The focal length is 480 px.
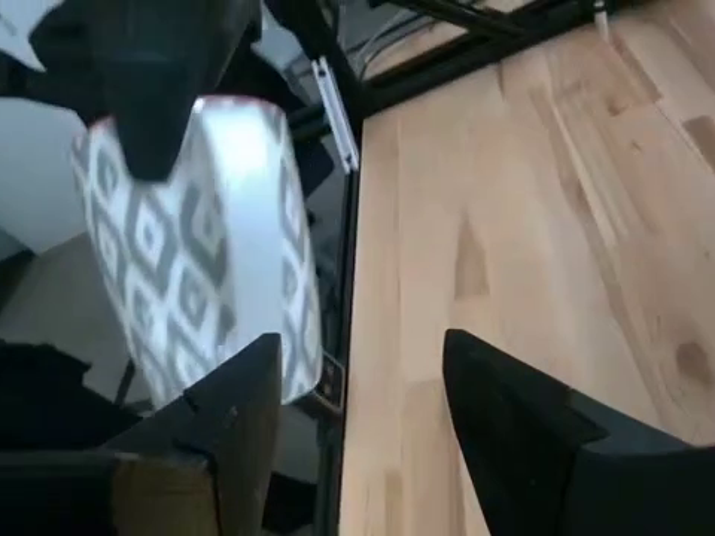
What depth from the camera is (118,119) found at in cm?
13.8

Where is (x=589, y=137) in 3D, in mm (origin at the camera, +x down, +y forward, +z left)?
(-126, 482, -222)

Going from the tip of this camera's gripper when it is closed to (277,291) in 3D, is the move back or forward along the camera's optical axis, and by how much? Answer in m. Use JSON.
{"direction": "forward", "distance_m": 0.039}

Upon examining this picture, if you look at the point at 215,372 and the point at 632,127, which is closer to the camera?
the point at 215,372

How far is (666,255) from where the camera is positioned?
1.229 feet

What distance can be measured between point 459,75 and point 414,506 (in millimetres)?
530

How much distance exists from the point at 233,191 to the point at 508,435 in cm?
9.8

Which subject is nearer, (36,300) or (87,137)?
(87,137)

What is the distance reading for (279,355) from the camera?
0.309 feet

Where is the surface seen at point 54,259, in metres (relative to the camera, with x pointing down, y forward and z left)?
(-0.056, 3.101, 2.055)

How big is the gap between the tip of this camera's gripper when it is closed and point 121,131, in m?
0.098

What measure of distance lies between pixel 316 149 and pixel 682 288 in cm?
51.6

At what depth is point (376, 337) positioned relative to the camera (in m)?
0.447

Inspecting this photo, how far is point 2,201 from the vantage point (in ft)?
9.722

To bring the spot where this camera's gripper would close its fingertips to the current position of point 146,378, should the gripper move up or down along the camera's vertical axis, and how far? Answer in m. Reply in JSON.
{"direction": "down", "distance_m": 0.021}

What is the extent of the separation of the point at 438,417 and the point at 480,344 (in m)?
0.293

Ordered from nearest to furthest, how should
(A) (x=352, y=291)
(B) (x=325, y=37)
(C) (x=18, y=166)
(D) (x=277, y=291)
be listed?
(D) (x=277, y=291) < (A) (x=352, y=291) < (B) (x=325, y=37) < (C) (x=18, y=166)

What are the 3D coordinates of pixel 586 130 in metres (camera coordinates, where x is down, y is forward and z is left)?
(-0.135, 0.489, -0.222)

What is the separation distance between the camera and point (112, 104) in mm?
137

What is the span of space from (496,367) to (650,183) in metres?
0.406

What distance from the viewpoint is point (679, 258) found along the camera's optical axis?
36.8cm

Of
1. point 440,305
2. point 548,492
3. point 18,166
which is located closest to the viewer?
point 548,492

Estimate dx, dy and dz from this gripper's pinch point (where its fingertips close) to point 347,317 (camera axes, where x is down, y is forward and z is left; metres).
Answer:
(0.030, 0.369, 0.012)

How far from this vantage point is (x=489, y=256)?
1.467ft

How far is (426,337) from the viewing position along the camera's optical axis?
423mm

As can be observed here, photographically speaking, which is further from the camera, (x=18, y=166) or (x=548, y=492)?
(x=18, y=166)

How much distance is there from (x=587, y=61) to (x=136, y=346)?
571 mm
